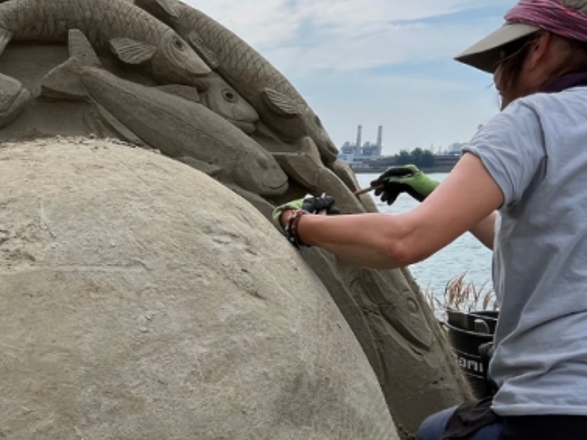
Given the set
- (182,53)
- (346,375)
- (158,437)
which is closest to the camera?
(158,437)

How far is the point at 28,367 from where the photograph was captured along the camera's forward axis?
135 cm

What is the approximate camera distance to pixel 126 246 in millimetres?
1574

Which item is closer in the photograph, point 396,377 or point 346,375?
point 346,375

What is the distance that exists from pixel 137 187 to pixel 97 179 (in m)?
0.10

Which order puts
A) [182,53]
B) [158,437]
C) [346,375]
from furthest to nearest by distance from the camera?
[182,53] > [346,375] > [158,437]

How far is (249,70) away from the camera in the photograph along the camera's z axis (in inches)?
103

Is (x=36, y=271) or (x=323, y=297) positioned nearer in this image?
(x=36, y=271)

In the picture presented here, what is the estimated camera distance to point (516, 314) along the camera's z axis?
6.75ft

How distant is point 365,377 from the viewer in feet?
6.37

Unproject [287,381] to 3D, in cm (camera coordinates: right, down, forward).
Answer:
(-2, 35, 163)

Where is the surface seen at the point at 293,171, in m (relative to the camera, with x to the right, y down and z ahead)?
(-0.01, -0.16, 2.59)

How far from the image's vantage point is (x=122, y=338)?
1.44 meters

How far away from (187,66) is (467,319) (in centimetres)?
171

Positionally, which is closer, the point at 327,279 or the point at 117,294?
the point at 117,294

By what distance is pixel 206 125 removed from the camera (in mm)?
2391

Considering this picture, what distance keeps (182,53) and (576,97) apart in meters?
1.13

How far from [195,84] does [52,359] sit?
1.34 meters

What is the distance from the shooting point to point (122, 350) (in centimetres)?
143

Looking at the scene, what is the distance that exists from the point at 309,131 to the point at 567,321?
3.77ft

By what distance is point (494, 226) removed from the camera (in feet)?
8.56

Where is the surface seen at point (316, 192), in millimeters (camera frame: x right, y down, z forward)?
(62, -90, 2597)

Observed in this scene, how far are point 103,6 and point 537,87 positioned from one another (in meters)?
1.23
